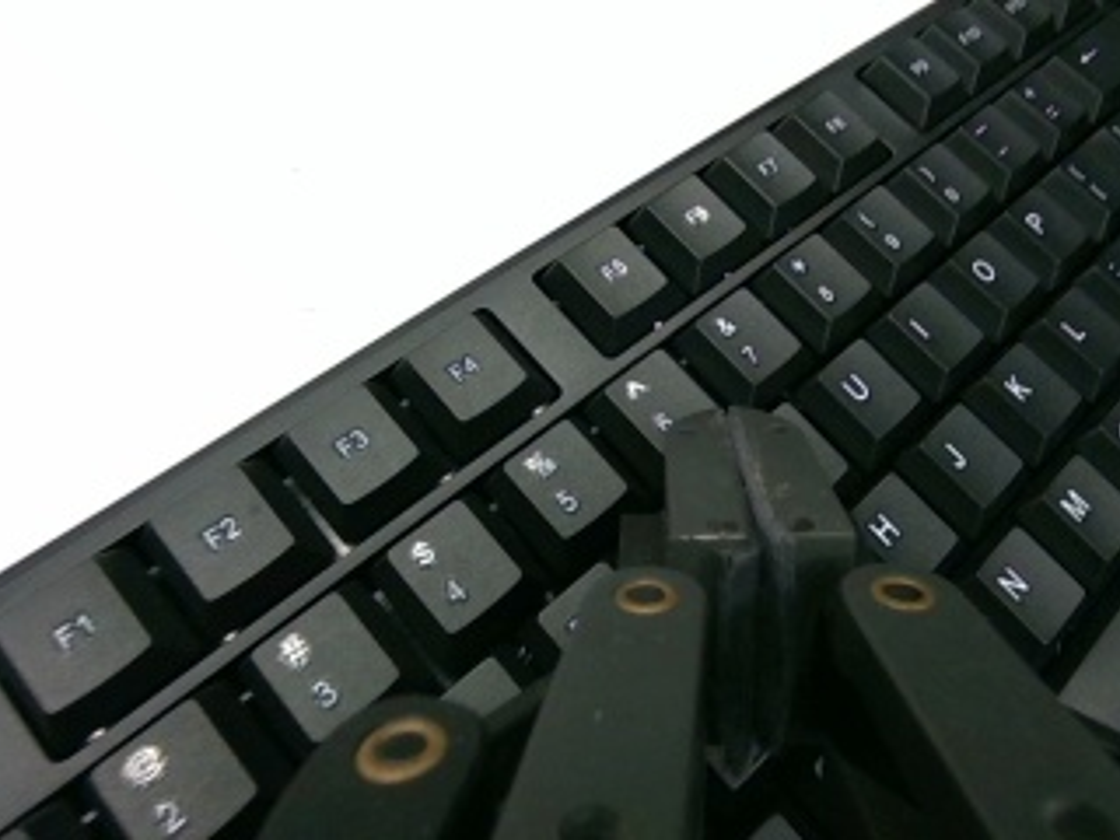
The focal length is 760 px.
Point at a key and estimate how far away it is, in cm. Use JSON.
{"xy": [89, 642], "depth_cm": 8.8}
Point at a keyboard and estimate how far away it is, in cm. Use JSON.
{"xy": [1058, 176], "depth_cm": 15.2}
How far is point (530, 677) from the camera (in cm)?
9.8
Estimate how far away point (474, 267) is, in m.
0.146
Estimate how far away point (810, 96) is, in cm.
15.1
